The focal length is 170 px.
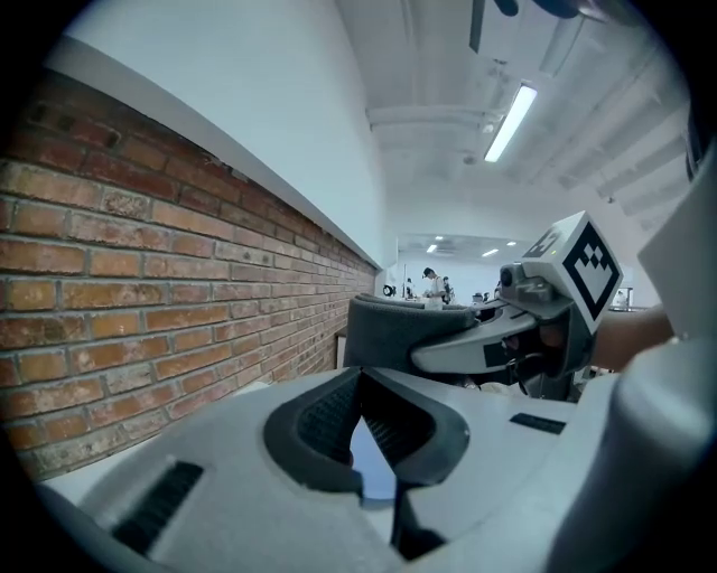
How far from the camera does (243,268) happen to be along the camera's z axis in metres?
0.476

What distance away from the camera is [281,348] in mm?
670

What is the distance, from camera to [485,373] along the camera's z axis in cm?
10.3

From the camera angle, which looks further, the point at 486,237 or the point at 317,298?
the point at 486,237

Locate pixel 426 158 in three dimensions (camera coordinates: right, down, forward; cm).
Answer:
(107.3, -202.3, 219.8)

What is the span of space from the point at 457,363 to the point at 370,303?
0.263ft

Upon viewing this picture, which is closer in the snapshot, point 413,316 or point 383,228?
point 413,316

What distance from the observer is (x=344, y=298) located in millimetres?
1427

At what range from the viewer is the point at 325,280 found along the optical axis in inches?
42.09

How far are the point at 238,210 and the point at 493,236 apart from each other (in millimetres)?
3565

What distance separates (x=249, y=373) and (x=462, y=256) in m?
5.071

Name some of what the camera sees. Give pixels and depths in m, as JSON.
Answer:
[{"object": "cloth", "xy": [392, 330], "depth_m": 0.128}]

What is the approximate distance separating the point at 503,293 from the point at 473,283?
5.100 metres

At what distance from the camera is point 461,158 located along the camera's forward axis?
68.59 inches

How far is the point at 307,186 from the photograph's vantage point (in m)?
0.542

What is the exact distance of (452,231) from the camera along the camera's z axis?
105.83 inches

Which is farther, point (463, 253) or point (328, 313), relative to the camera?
point (463, 253)

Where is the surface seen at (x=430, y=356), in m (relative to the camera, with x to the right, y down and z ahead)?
(0.053, 0.051, 0.112)
